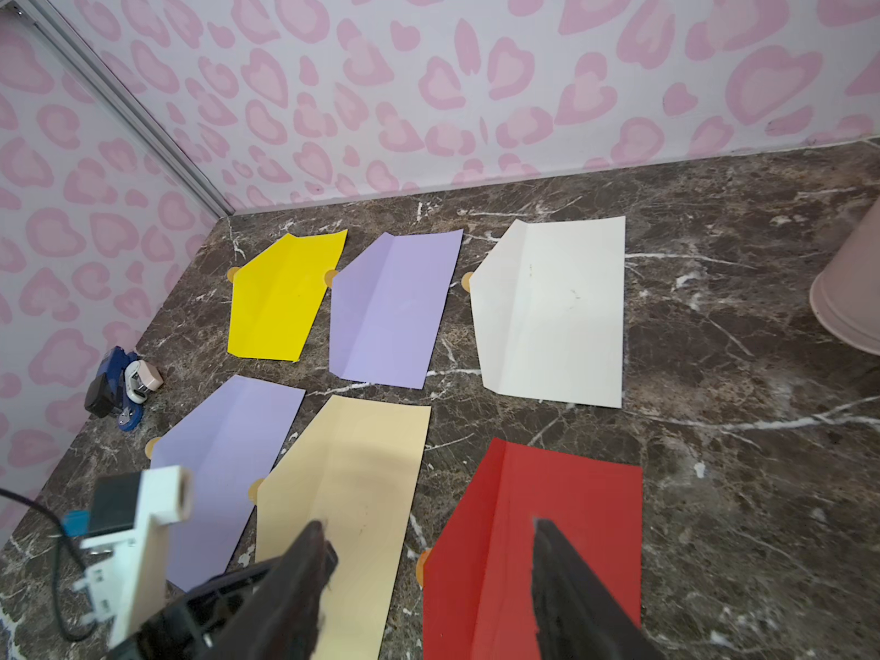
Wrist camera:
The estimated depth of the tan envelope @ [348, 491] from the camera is 14.9 inches.
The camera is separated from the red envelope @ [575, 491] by 12.2 inches.
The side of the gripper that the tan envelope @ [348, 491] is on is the left.
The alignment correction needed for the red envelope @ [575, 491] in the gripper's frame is 4.9 inches right and 6.4 inches down.
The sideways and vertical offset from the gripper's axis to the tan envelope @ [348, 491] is 3.2 inches left and 8.6 inches down.
